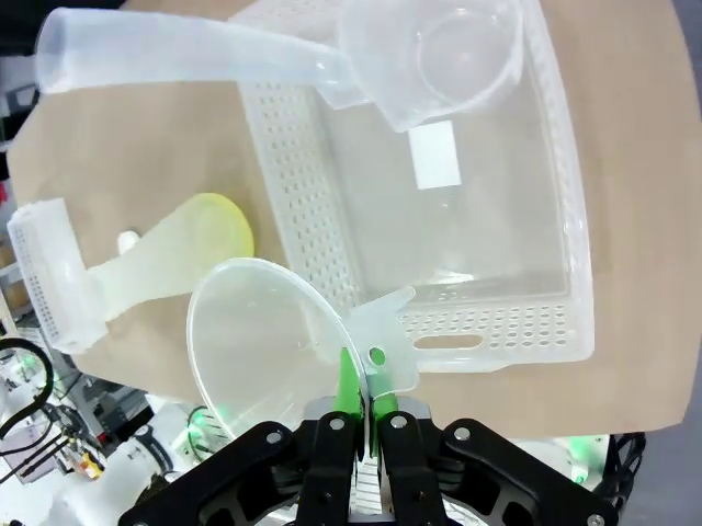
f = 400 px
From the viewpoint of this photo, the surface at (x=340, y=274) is 35 cm away.
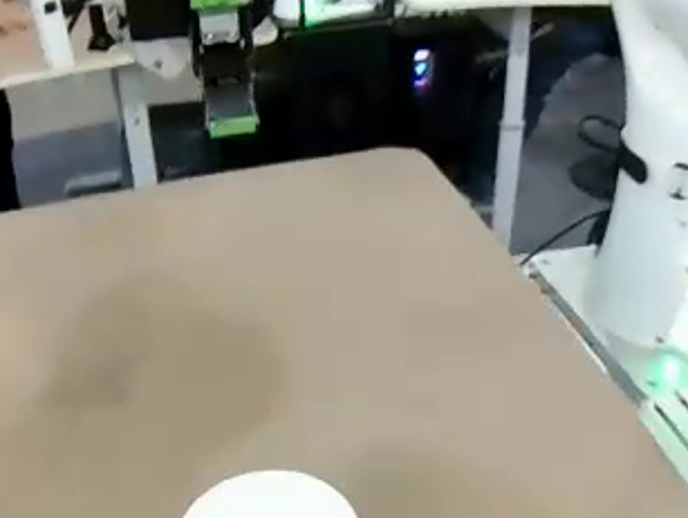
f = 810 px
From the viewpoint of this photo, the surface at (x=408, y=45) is 259 cm away.
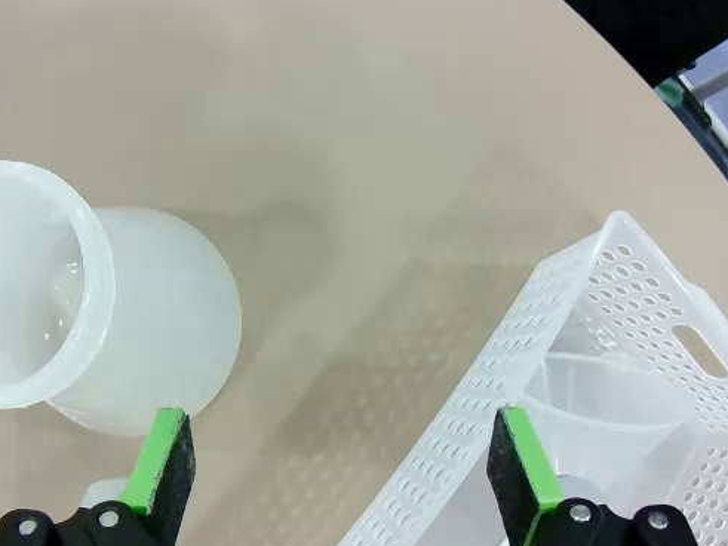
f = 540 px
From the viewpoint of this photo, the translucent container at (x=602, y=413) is 30 cm away.
